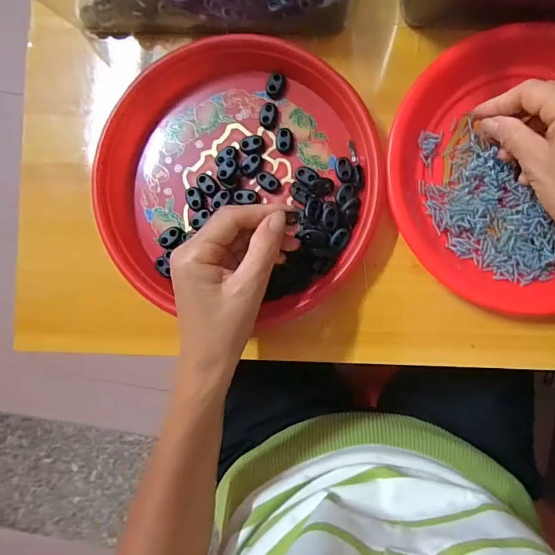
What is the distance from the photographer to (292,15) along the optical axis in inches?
14.63

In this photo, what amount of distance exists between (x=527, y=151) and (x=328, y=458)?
29.5 centimetres

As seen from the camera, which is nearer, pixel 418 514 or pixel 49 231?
pixel 418 514

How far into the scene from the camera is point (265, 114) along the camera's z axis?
35.5cm

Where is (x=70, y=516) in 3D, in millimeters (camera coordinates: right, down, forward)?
(-445, 518, 959)

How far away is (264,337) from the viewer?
0.361 m

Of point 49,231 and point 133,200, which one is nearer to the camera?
point 133,200

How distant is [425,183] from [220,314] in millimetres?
205

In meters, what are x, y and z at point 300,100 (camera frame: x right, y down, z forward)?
(0.022, -0.159, 0.355)

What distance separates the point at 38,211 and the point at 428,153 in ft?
1.265

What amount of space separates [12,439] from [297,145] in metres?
1.014

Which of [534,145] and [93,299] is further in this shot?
[93,299]

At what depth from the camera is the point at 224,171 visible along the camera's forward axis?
0.352 meters

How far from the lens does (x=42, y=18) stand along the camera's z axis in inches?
16.68

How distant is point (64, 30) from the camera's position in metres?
0.441

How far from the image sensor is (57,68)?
0.443m

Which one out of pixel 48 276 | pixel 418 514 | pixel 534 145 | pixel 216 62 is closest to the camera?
pixel 534 145

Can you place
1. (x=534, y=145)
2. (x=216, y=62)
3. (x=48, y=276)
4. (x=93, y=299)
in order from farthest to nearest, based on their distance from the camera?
(x=93, y=299), (x=48, y=276), (x=216, y=62), (x=534, y=145)

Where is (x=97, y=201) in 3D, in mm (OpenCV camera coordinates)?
(-150, -66, 361)

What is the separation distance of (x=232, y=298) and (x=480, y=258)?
0.689ft

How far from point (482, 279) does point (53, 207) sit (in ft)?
1.423

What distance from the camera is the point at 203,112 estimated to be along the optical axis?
37.1 centimetres

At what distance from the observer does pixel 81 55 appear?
0.461 meters
